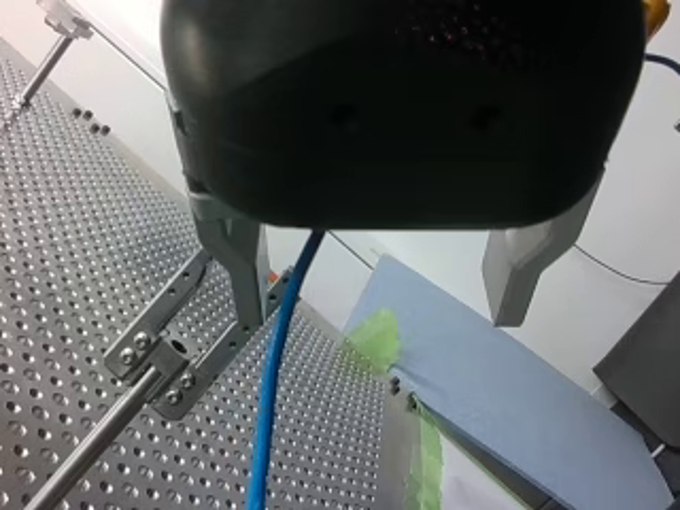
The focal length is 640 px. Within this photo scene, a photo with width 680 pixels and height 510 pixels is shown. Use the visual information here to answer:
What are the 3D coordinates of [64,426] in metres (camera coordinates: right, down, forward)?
(-0.141, 0.088, 0.329)

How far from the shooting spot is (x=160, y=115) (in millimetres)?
1305

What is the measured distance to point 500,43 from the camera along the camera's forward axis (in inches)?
2.80

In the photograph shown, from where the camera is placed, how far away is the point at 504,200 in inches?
3.36

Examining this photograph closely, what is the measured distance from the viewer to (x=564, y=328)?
148.8 cm

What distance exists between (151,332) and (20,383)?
0.559 ft

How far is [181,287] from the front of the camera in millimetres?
201

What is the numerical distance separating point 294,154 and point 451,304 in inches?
48.40

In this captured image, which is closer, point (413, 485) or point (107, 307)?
point (107, 307)

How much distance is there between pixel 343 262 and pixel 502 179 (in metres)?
1.194

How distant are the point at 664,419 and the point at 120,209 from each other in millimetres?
1112

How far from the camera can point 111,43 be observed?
1.300 metres

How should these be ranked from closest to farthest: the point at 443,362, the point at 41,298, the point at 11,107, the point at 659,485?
the point at 41,298, the point at 11,107, the point at 443,362, the point at 659,485

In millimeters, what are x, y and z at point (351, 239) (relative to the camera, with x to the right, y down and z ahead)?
(25, -34, 1397)

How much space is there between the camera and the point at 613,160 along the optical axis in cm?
143.7

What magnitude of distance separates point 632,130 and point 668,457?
2.250 feet

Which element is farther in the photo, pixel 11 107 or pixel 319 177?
pixel 11 107

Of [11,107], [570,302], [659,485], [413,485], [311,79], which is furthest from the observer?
[570,302]

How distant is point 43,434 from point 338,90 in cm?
30.6

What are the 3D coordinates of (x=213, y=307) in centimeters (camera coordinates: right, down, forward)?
(-11.9, 4.9, 60.6)

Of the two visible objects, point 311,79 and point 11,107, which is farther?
point 11,107

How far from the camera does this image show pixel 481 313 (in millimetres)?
1459

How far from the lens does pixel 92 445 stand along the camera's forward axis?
0.211 metres
